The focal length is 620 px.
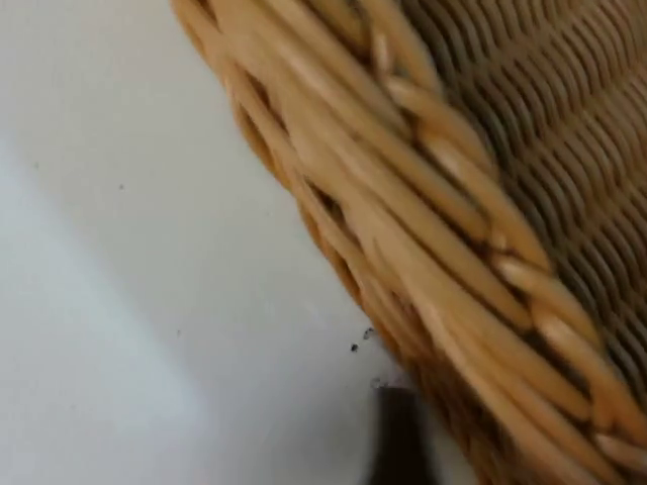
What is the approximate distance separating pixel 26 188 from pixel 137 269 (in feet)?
0.082

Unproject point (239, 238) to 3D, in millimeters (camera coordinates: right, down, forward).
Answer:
(-19, -3, 135)

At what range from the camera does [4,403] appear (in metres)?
0.110

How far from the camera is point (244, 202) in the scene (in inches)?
5.40

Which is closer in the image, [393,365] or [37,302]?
[37,302]

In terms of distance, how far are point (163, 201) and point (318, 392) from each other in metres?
0.054

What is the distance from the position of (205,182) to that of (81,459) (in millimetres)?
59

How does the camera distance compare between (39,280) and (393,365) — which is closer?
(39,280)

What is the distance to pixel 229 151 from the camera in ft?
0.451

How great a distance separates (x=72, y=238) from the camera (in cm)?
11.9

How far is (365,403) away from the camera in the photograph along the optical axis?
14.4 cm

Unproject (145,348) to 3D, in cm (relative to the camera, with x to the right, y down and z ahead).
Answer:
(-3.6, 1.9, 12.3)

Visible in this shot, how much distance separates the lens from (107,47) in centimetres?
12.8

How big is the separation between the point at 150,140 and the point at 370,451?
3.31 inches

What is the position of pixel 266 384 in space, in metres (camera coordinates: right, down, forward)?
(-0.013, 0.028, 0.133)

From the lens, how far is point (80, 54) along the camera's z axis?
12.6 centimetres

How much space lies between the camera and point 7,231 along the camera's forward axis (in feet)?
0.375

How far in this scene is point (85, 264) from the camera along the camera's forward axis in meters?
0.120

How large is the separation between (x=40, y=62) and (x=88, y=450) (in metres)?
0.075
